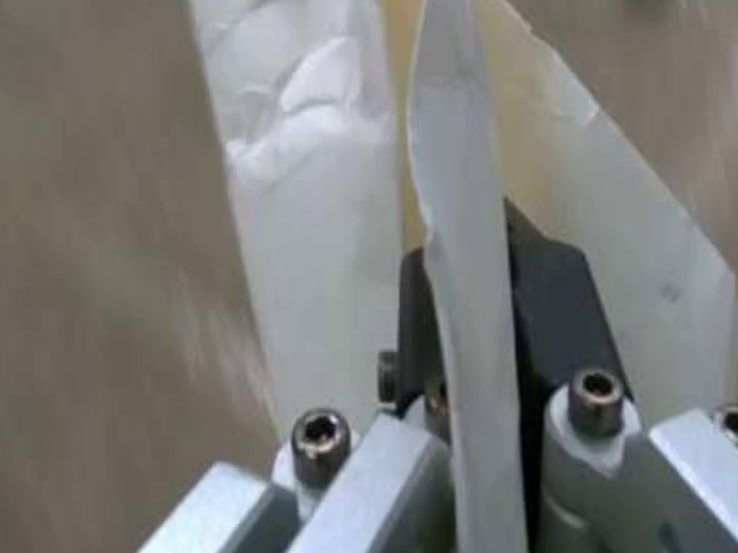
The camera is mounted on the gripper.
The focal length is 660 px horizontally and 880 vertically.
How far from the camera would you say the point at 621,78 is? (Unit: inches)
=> About 25.8 in.
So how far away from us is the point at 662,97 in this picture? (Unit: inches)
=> About 24.6 in.
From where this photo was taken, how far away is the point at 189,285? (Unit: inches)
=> About 23.5 in.
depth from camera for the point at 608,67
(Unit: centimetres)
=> About 66.7 cm.
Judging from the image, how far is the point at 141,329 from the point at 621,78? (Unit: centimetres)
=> About 49.8 cm.
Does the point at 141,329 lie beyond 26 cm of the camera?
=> Yes.
